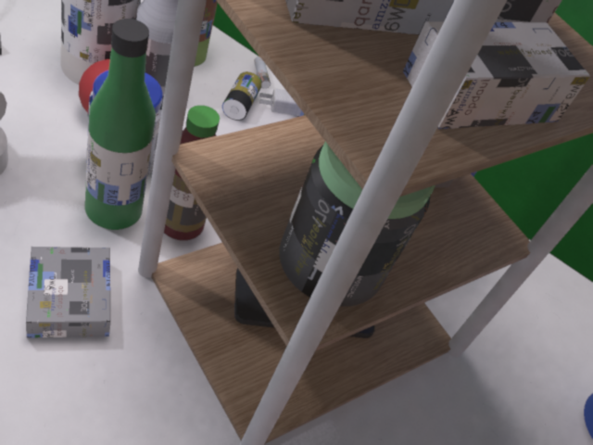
(1) From this vantage point, how far off is point column 586, row 424?
A. 736 millimeters B. 381 millimeters
Solution: A
(2) For this photo, is the plug located at column 281, row 102 or the bottle located at column 120, row 133 closer to the camera?
A. the bottle B. the plug
Solution: A
(3) I want to know how far point column 321, row 397 is from the camera.
A. 236 millimeters B. 399 millimeters C. 677 millimeters
Solution: C
